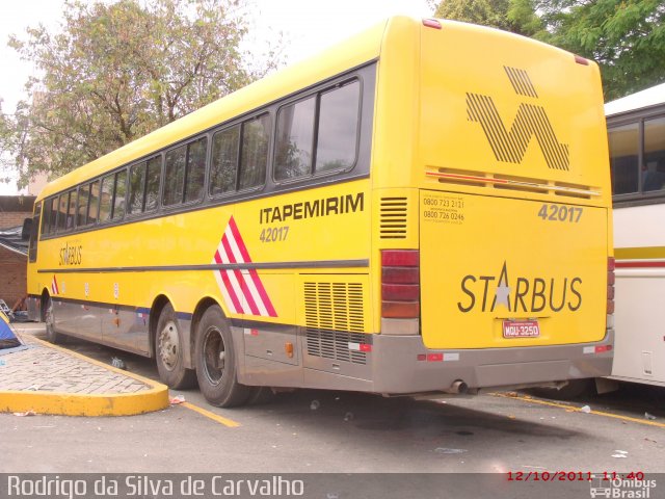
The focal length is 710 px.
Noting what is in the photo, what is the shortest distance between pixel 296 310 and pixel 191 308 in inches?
95.1

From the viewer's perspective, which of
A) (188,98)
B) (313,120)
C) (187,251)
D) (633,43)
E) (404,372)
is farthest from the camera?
(188,98)

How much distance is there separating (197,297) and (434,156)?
3.75 m

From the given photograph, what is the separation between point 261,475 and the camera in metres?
5.34

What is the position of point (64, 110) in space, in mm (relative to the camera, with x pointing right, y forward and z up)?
(-7419, 19625, 3846)

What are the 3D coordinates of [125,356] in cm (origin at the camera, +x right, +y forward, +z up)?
(-387, 1322, -199)

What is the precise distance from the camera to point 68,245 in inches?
535

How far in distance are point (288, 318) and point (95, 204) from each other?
272 inches

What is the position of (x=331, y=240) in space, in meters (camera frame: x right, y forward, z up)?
(0.00, 5.92, 0.07)

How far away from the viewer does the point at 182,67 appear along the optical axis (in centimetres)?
1984

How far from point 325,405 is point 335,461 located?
7.74ft

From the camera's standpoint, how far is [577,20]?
14.1 metres

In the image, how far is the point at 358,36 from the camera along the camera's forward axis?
5980 mm

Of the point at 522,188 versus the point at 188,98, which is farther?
the point at 188,98

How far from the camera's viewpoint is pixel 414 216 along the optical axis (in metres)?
5.41

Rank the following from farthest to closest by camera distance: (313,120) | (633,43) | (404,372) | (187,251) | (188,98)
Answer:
(188,98)
(633,43)
(187,251)
(313,120)
(404,372)

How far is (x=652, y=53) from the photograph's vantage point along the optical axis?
13.0 meters

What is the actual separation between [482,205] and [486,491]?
7.32 ft

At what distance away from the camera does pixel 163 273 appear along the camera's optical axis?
30.1ft

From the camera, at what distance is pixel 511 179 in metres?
6.08

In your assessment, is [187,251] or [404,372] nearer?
[404,372]

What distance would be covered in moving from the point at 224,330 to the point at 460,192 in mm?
3196

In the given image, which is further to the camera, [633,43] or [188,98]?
[188,98]
